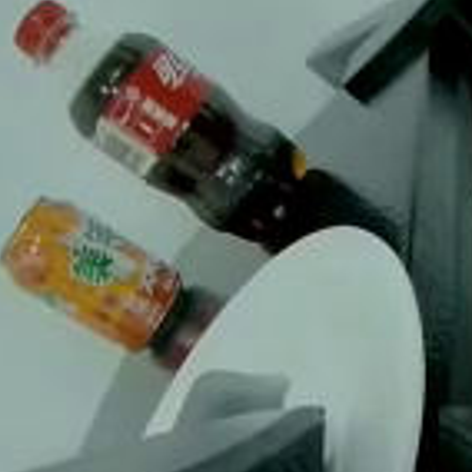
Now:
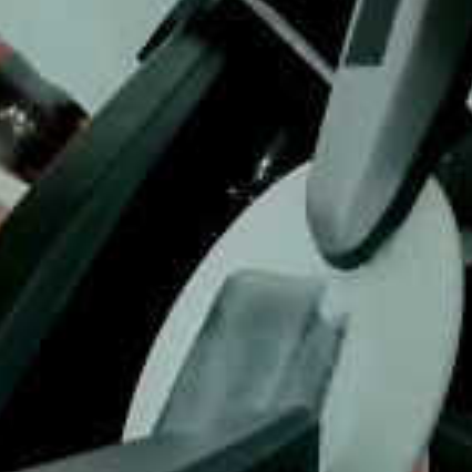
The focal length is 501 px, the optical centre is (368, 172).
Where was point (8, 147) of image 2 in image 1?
[223, 195]
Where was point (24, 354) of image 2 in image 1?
out of view
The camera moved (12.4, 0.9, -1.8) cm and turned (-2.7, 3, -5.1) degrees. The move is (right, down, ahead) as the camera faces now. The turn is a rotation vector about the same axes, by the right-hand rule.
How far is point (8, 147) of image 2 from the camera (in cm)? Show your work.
In image 1: (223, 195)
Lens distortion: too large to triangulate
Estimated depth ≈ 25.1 cm
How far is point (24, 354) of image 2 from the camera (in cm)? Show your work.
In image 1: out of view, so can't triangulate
Estimated depth ≈ 13.6 cm
